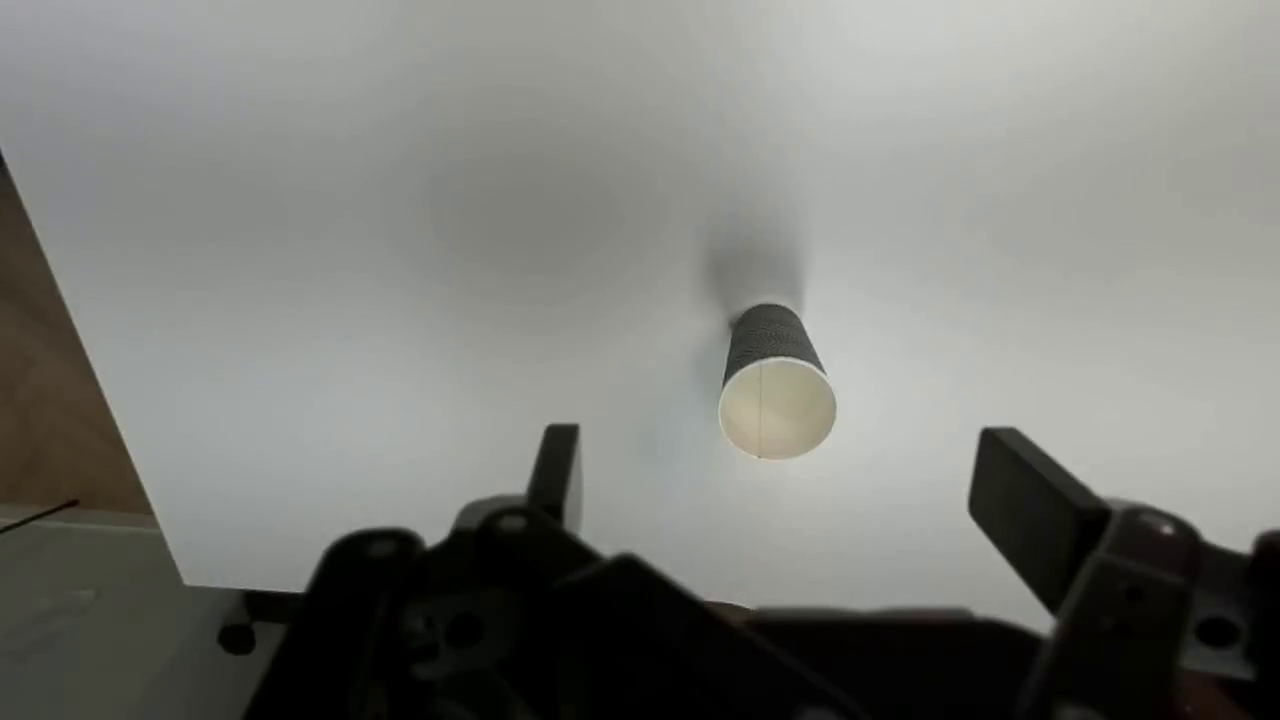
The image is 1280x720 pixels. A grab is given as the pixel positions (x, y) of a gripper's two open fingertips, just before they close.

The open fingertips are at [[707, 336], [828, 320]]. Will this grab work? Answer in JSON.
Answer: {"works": false, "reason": "slips"}

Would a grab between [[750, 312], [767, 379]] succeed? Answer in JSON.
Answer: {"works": true}

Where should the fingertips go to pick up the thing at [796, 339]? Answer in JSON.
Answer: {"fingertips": [[712, 367], [831, 353]]}

